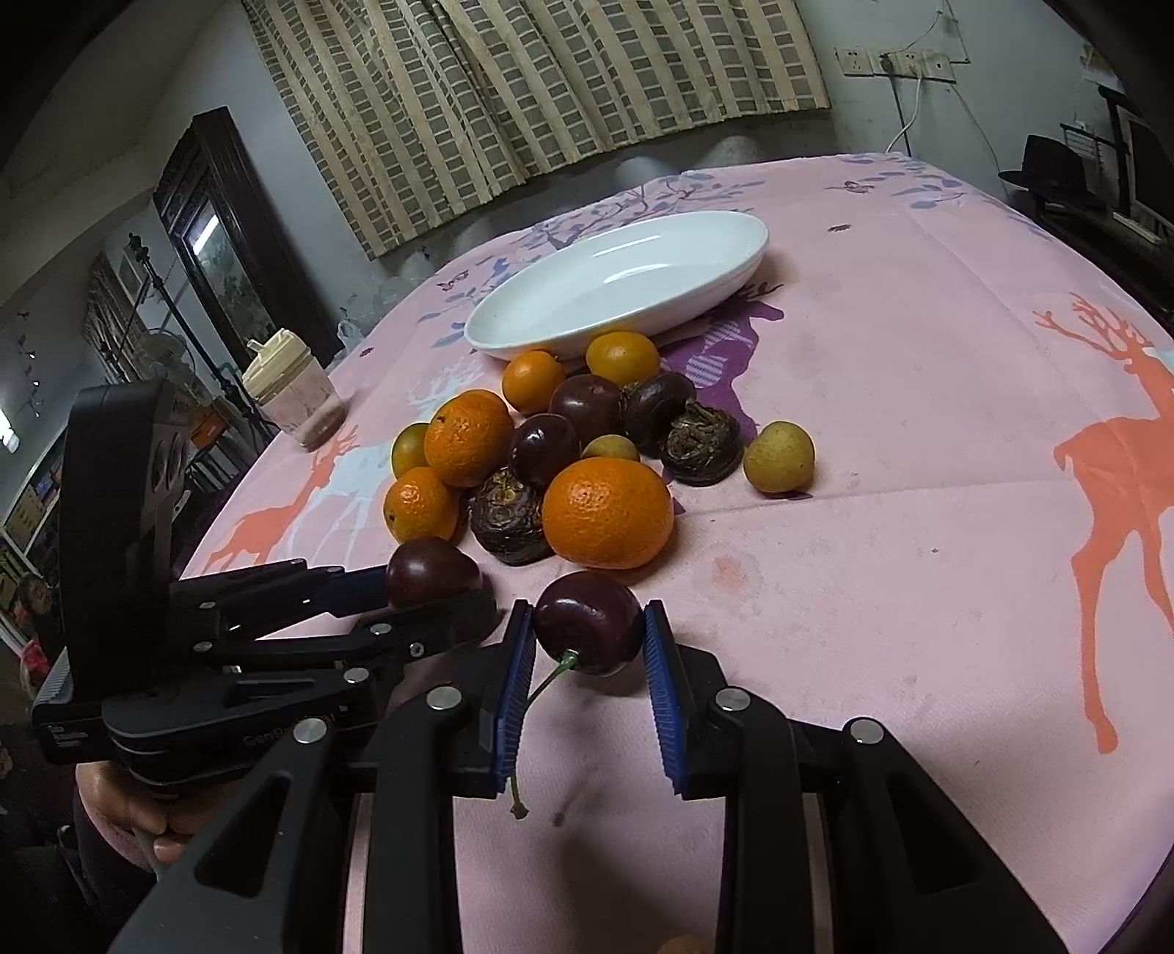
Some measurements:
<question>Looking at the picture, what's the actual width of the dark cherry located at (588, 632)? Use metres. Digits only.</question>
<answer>0.028</answer>
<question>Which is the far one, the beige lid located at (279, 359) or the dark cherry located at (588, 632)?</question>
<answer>beige lid</answer>
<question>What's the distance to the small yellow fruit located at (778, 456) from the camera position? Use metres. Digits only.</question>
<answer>0.149</answer>
